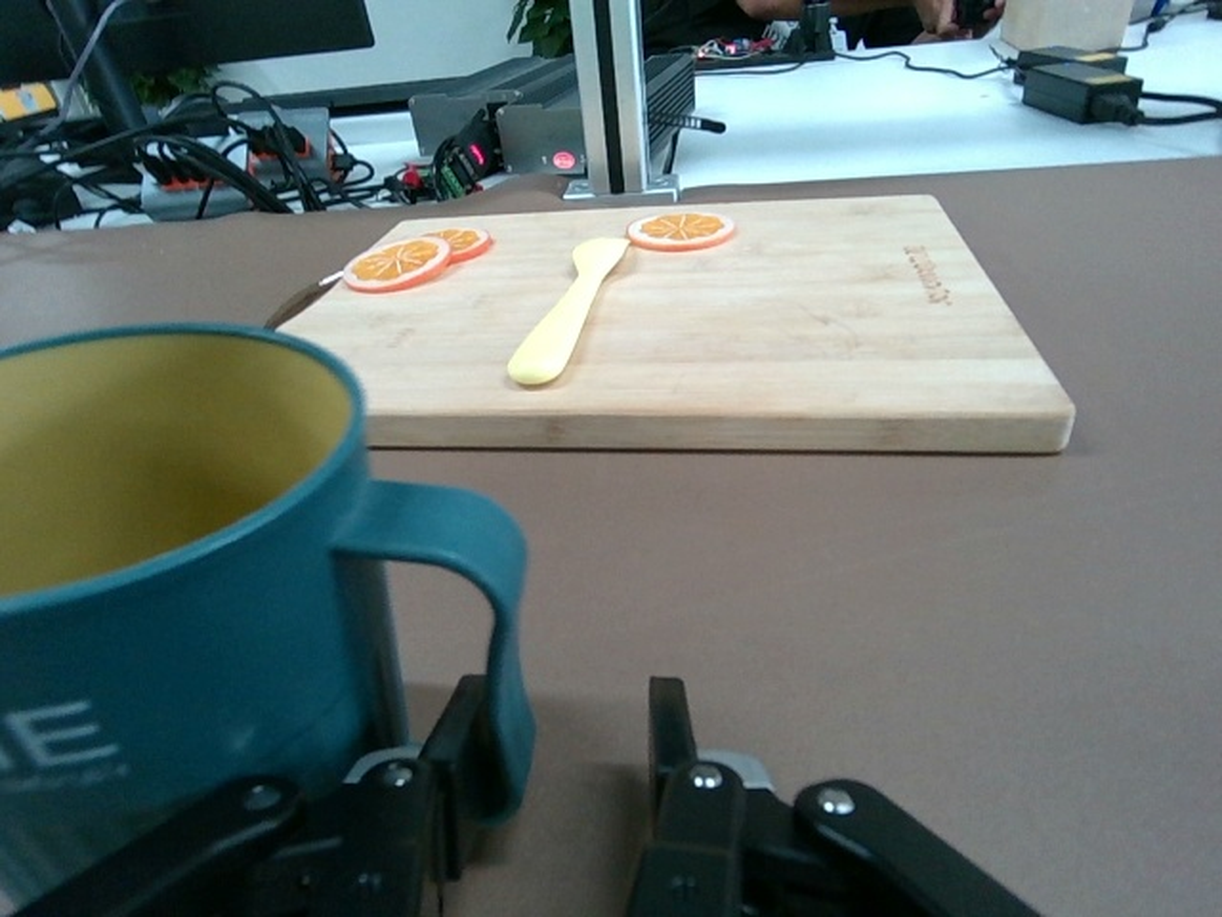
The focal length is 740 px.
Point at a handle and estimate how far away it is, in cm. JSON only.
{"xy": [422, 524], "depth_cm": 11.0}
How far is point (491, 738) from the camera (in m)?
0.139
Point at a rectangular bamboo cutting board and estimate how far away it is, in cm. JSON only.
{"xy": [846, 325], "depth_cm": 30.0}
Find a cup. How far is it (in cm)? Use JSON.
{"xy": [260, 673], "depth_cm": 9.6}
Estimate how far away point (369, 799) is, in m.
0.111
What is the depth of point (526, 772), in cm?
15.6
